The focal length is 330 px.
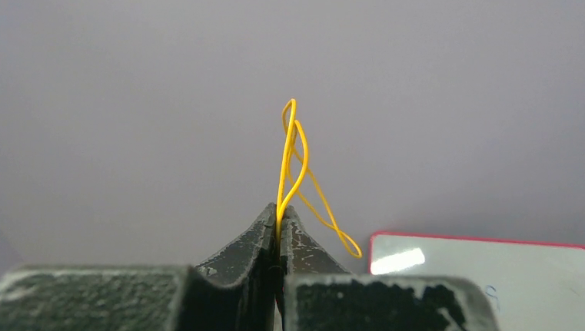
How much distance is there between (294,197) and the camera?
24.71 inches

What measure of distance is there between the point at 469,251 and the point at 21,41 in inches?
31.95

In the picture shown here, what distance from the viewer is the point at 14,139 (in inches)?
18.95

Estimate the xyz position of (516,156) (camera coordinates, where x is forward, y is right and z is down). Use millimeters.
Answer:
(664, 454, -19)

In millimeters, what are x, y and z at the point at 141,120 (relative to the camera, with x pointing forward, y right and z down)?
(503, -229, -68)

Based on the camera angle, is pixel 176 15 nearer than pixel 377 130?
Yes

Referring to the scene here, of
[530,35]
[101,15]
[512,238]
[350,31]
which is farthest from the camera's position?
[512,238]

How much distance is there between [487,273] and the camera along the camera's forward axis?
0.640 metres

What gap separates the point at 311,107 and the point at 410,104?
175 mm

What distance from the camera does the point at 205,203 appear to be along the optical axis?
1.966ft

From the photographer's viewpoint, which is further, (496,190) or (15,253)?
(496,190)

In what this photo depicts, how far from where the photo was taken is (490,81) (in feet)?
1.877

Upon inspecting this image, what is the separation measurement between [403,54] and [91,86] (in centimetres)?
46.9

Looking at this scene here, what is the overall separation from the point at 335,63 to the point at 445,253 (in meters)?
0.444

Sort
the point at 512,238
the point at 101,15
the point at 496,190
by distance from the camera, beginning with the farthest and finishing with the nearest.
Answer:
1. the point at 512,238
2. the point at 496,190
3. the point at 101,15

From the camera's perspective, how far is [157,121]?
509 mm

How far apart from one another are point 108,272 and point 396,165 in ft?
2.080

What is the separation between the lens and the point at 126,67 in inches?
18.23

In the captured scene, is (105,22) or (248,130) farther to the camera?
(248,130)

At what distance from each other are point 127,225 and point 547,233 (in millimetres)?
951

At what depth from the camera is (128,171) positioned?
541 millimetres

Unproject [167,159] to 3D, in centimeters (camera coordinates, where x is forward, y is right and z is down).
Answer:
(54.3, -20.4, -1.0)

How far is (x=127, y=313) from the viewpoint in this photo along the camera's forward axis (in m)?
0.031
